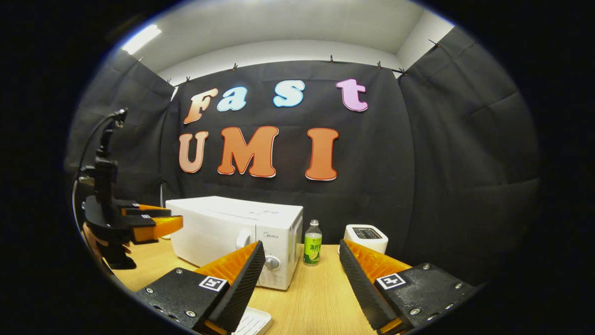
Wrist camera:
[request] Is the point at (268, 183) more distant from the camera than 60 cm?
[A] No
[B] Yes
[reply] B
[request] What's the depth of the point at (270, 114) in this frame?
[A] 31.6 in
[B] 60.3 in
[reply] A
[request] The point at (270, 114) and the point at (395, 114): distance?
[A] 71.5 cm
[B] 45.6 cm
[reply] A
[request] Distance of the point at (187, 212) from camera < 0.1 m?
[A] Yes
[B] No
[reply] B
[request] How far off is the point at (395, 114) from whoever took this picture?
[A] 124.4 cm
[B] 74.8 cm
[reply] B
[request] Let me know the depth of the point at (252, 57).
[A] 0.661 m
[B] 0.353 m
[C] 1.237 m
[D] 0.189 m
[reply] C
